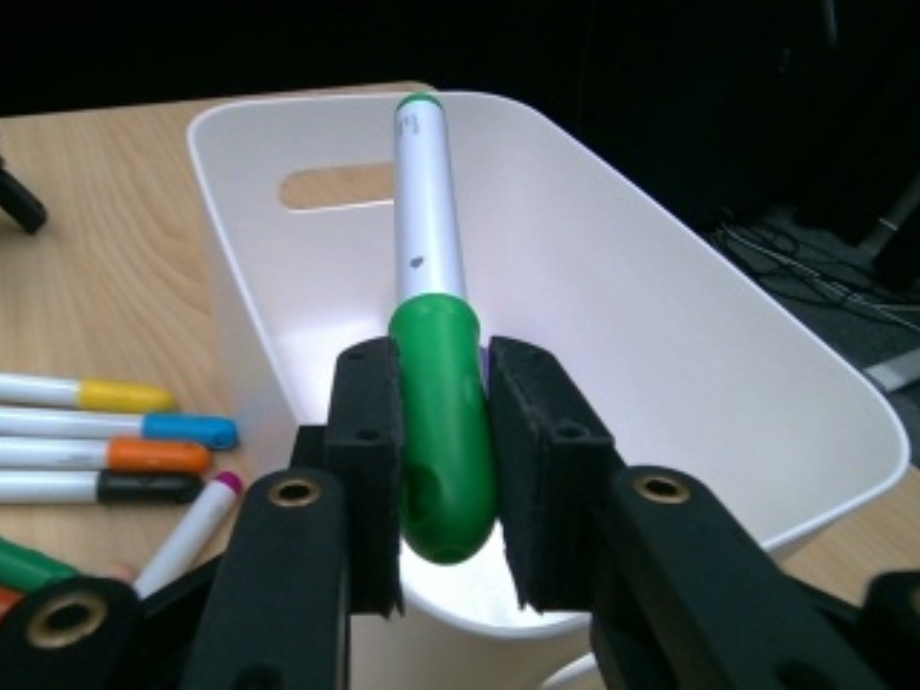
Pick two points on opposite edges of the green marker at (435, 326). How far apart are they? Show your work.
True size ≈ 1.7 cm
Edges: (392, 330), (478, 324)
Apparent size = √((478 - 392)² + (330 - 324)²) = 86 px
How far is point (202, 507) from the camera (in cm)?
28.6
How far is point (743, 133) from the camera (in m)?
1.539
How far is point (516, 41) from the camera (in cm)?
134.6
